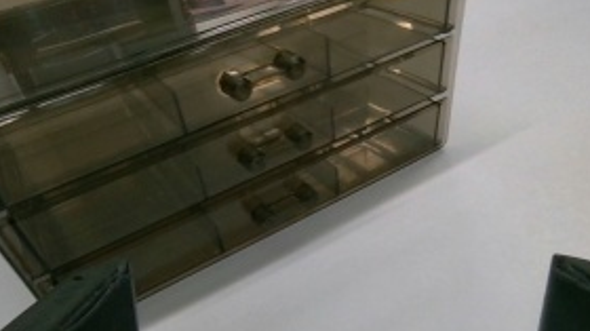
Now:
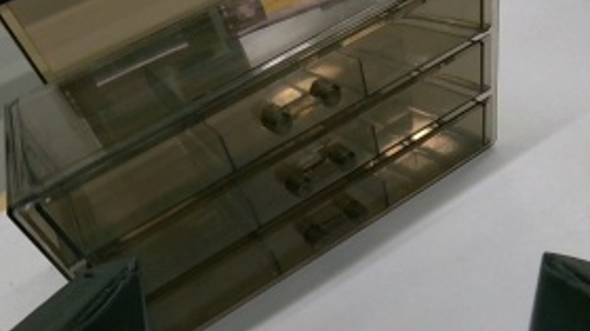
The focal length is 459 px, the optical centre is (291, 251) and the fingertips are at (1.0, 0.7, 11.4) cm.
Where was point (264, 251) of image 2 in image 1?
[207, 226]
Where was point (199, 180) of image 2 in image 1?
[144, 140]
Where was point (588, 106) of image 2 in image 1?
[532, 121]
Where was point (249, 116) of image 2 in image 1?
[206, 77]
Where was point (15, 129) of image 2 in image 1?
out of view
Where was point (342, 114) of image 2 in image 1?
[300, 93]
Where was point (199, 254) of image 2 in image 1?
[136, 220]
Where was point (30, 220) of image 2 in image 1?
out of view
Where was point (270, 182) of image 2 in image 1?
[222, 152]
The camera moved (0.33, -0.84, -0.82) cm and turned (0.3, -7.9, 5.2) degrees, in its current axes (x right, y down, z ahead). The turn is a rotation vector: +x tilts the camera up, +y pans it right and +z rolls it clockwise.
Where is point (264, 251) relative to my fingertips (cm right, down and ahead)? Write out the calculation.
Match in image 1: (207, 226)
Lens distortion: small
With the camera's turn undone = (207, 226) rotated by (-0.3, 7.9, -5.2) degrees = (269, 234)
Parallax in y = 234 - 251 = -17 px
Pixels from centre = 234 - 251 = -17 px
Depth = (focal length × move down - pixels from centre × move ahead) / parallax = (459 × (-0.84) - (-17) × (-0.82)) / (-17) = (-385.56 - 13.94) / (-17) = -399.5 / (-17) = 23.5 cm
Right of the camera = (x - centre x) × depth / focal length = (264 - 291) × 23.5 / 459 = -1.4 cm
Down from the camera = (y - centre y) × depth / focal length = (251 - 251) × 23.5 / 459 = 0.0 cm
From the fingertips = (right, down, depth) - fingertips = (-1.4, 0.0, 23.5) - (1.0, 0.7, 11.4) = (-2.4, -0.7, 12.1) cm
Between the fingers? no
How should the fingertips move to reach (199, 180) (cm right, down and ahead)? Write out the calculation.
Match in image 1: (144, 140)
Lens distortion: small
With the camera's turn undone = (144, 140) rotated by (-0.3, 7.9, -5.2) degrees = (202, 157)
Parallax in y = 157 - 180 = -23 px
Pixels from centre = 157 - 251 = -94 px
Depth = (focal length × move down - pixels from centre × move ahead) / parallax = (459 × (-0.84) - (-94) × (-0.82)) / (-23) = (-385.56 - 77.08) / (-23) = -462.64 / (-23) = 20.1 cm
Right of the camera = (x - centre x) × depth / focal length = (199 - 291) × 20.1 / 459 = -4.0 cm
Down from the camera = (y - centre y) × depth / focal length = (180 - 251) × 20.1 / 459 = -3.1 cm
From the fingertips = (right, down, depth) - fingertips = (-4.0, -3.1, 20.1) - (1.0, 0.7, 11.4) = (-5.0, -3.8, 8.7) cm
Between the fingers? no
